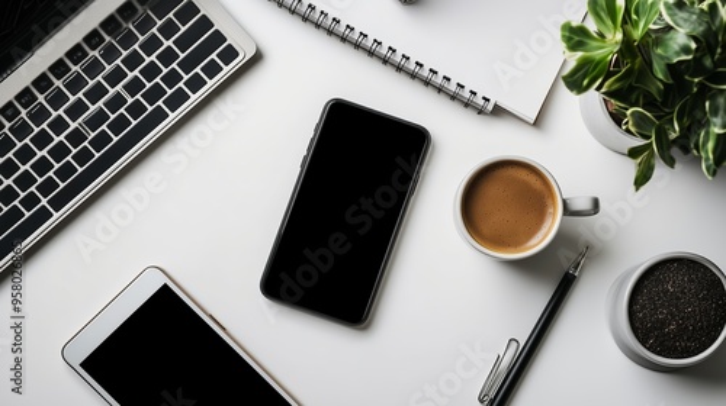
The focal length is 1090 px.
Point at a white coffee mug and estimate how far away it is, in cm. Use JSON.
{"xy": [513, 208], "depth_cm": 76.9}
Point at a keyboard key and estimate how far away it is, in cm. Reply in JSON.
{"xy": [108, 158], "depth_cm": 78.4}
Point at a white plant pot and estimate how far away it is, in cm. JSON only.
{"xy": [604, 125], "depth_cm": 76.1}
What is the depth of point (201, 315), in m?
0.79
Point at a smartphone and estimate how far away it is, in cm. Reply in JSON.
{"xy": [344, 212], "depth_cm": 79.2}
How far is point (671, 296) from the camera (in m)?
0.74
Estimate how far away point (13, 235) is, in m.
0.78
